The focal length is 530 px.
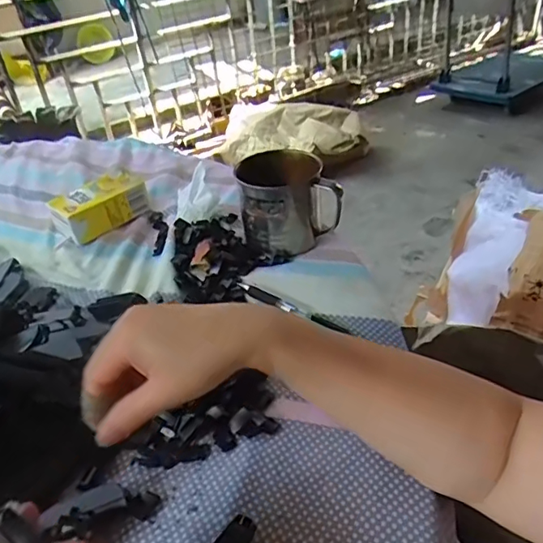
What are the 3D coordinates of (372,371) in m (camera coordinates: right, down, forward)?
(0.064, 0.064, 0.338)

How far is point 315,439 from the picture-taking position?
39.3cm

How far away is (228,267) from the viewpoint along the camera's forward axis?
1.865ft

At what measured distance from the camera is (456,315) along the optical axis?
1.214 metres

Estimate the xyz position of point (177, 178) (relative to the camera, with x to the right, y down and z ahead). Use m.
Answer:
(-0.133, -0.132, 0.749)

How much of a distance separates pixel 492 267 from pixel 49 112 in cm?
216.3

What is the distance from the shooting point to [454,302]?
121.0cm

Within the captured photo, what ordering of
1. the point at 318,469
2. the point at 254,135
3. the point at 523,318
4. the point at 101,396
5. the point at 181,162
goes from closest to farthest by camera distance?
the point at 101,396 < the point at 318,469 < the point at 181,162 < the point at 523,318 < the point at 254,135

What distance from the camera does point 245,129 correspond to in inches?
99.02

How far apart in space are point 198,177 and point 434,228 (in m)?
1.668

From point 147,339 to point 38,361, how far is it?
0.147m

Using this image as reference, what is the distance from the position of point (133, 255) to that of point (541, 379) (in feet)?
1.957

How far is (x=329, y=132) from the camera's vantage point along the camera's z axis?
2.510 meters

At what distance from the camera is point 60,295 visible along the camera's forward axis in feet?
1.845

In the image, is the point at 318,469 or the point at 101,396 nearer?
the point at 101,396

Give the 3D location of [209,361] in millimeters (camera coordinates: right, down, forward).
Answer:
(-36, 52, 306)

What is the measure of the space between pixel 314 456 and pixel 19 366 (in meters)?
0.230

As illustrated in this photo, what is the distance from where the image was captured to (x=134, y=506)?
35.7 centimetres

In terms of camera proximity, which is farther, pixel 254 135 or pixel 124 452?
pixel 254 135

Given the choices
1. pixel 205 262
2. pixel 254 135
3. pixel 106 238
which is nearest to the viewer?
pixel 205 262

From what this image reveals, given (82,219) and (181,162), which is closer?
(82,219)

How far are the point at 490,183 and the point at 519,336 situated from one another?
56.6cm

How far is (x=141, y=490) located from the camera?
373 mm
